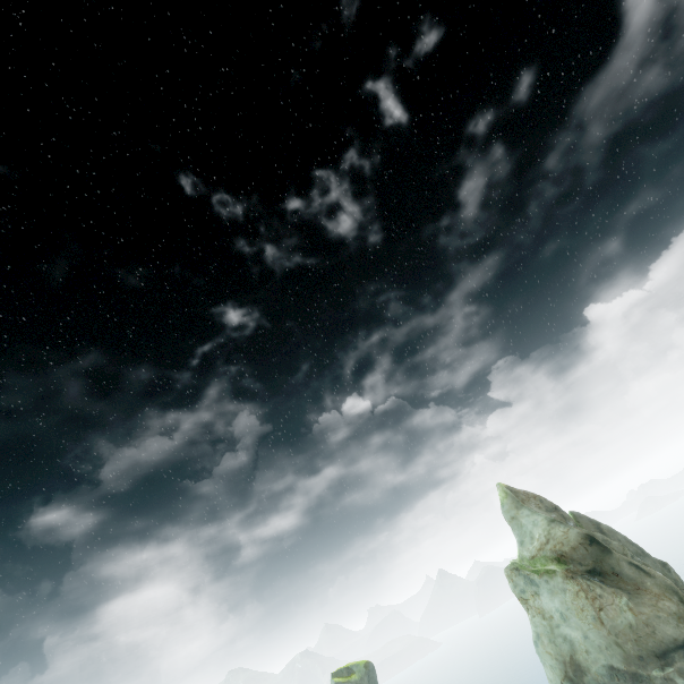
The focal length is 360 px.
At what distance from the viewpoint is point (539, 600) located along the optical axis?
32162mm

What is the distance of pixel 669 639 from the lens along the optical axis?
26.6 m

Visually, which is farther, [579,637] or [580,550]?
[580,550]

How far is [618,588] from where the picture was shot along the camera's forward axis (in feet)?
97.7

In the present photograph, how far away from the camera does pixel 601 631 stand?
93.2 feet

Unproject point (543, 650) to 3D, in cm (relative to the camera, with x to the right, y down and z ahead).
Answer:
(1694, 2601, 3044)

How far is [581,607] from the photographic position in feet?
97.8

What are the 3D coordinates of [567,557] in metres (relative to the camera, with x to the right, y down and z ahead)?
(20.24, 19.34, 32.47)

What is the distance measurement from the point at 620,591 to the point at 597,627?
3417mm

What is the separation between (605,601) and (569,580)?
2635mm

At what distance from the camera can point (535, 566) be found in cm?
3347

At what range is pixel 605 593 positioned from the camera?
2957 cm

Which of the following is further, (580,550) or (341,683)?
(341,683)

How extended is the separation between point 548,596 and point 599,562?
535 cm

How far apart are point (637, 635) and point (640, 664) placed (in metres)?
1.72

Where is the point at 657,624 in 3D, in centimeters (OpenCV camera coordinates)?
(2369, 2123, 2724)

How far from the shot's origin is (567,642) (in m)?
29.6

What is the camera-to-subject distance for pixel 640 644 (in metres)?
27.0

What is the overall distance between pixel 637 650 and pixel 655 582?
17.9 feet

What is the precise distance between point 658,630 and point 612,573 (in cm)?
439
